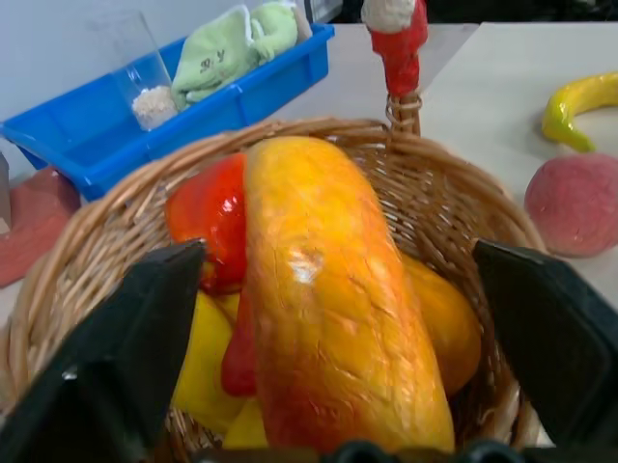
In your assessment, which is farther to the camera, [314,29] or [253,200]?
[314,29]

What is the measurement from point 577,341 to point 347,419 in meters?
0.05

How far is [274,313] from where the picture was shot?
104 mm

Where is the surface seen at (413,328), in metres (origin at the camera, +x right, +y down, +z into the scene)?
(0.027, 0.025, 0.099)

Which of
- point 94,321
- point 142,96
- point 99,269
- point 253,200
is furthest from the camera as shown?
point 142,96

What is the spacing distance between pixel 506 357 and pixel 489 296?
1.5 centimetres

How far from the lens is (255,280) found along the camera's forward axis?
11.2cm

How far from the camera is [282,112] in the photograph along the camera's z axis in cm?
46.7

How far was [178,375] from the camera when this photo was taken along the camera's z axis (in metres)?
0.08

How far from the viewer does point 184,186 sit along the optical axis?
7.47 inches

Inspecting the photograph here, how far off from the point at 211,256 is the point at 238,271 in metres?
0.01

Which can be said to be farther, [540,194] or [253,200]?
[540,194]

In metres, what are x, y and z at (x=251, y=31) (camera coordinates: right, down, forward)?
(-0.072, -0.255, 0.475)

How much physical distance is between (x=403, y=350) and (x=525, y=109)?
0.37m

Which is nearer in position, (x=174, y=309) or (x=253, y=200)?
(x=174, y=309)

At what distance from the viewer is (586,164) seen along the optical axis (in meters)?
0.22

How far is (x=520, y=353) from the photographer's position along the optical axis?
0.267ft

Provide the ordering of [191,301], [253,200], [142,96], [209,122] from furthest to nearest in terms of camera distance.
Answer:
[142,96] → [209,122] → [253,200] → [191,301]

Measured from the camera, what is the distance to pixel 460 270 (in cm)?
18.2

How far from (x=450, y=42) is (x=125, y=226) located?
0.54 m

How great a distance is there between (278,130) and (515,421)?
0.17m

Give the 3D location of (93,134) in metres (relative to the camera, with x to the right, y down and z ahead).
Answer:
(-0.292, -0.134, 0.510)

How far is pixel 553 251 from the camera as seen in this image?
24.3 centimetres
